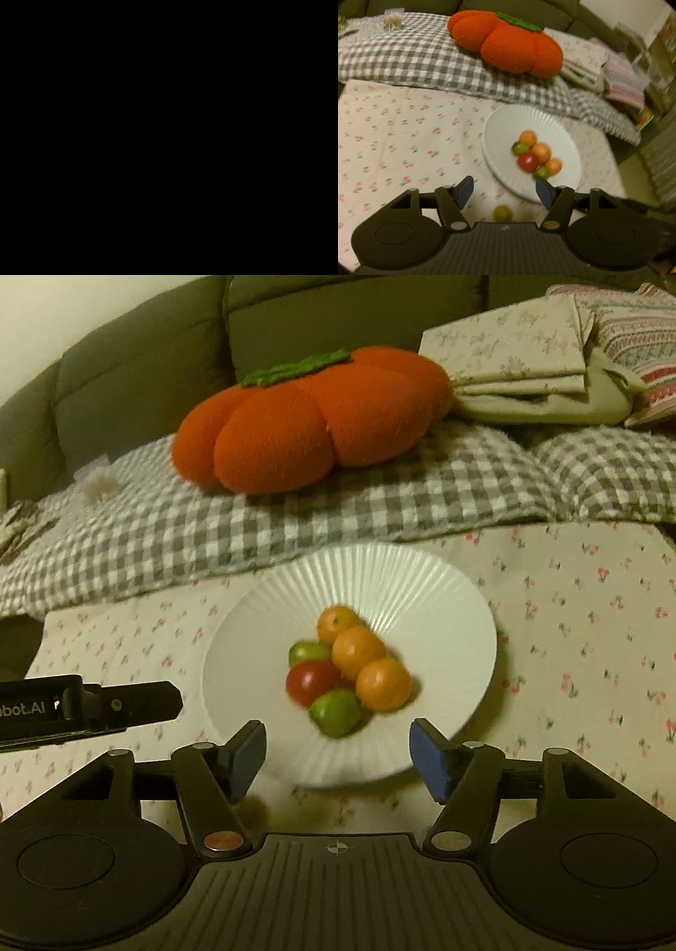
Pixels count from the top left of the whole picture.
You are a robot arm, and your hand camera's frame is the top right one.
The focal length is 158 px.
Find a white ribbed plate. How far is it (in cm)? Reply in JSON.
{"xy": [507, 126], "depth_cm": 30.6}
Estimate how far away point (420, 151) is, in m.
0.23
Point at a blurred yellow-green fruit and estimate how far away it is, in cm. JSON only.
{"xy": [502, 213], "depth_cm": 20.8}
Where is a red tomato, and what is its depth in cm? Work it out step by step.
Pixel: (527, 161)
Edges: (520, 154), (535, 169)
Size in the image = √((535 − 520)² + (169 − 154)²) = 21 px
Real size ≈ 3.5 cm
Distance from the camera = focal length × real size ÷ size in the image = 158 × 3.5 ÷ 21 = 26.3 cm
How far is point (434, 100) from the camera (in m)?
0.30
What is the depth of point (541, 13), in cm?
59.3
